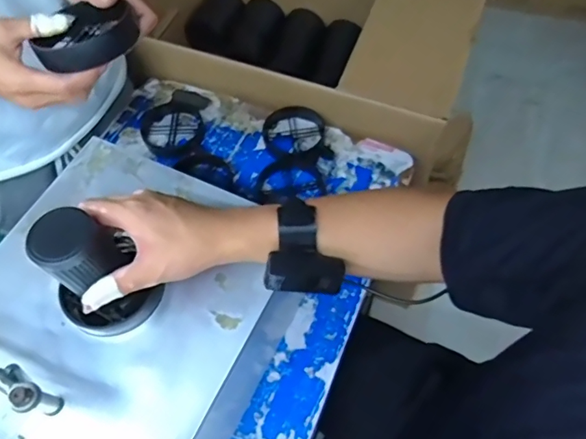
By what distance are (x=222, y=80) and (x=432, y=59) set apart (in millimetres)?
554

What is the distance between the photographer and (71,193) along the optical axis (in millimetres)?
556

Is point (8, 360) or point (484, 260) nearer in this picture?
point (484, 260)

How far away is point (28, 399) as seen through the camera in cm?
40.3

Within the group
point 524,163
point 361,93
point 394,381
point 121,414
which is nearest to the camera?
point 121,414

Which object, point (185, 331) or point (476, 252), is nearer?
point (476, 252)

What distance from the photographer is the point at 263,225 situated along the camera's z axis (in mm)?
441

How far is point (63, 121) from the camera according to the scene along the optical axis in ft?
2.31

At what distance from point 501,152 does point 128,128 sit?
1393mm

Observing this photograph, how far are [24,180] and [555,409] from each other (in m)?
0.72

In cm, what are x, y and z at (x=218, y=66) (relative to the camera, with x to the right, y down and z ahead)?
(-12.3, -25.4, 79.6)

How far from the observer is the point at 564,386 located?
27.3 centimetres

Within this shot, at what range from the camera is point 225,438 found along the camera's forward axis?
0.57m

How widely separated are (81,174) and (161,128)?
0.835ft

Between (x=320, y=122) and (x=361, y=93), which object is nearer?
(x=320, y=122)

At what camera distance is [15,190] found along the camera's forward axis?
0.71 metres

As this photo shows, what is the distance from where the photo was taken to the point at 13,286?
1.690 feet

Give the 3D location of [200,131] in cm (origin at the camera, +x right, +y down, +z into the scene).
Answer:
(-15.4, -14.6, 80.3)

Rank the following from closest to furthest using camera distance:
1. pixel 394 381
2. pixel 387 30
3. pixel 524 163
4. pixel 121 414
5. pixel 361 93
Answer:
1. pixel 121 414
2. pixel 394 381
3. pixel 387 30
4. pixel 361 93
5. pixel 524 163

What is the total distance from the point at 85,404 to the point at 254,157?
0.44 meters

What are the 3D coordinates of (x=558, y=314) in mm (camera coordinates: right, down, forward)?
(172, 61, 307)

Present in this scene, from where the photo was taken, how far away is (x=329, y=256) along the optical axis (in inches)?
17.91

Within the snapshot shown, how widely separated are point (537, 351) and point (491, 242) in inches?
4.45
